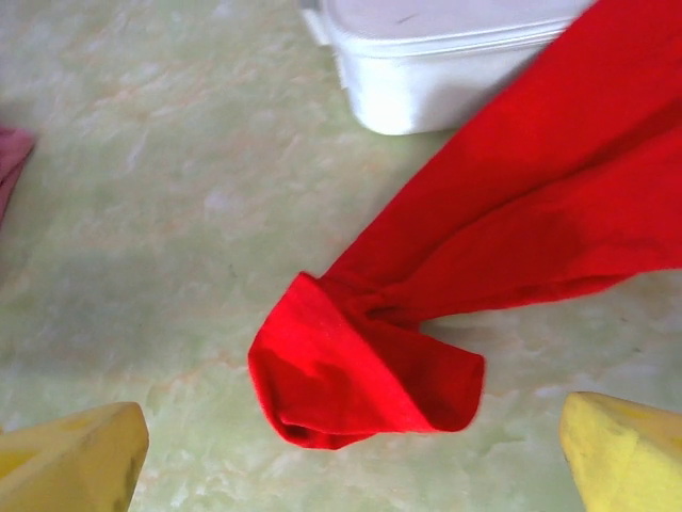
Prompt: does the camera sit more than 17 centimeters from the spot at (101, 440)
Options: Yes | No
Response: No

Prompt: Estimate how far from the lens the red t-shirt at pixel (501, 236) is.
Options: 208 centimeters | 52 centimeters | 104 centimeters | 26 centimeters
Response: 26 centimeters

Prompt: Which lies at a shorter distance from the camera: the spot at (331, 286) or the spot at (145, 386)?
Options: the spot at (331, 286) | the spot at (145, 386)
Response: the spot at (331, 286)

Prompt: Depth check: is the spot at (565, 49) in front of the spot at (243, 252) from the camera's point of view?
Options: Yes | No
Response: Yes

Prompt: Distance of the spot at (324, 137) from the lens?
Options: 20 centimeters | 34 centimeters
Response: 34 centimeters

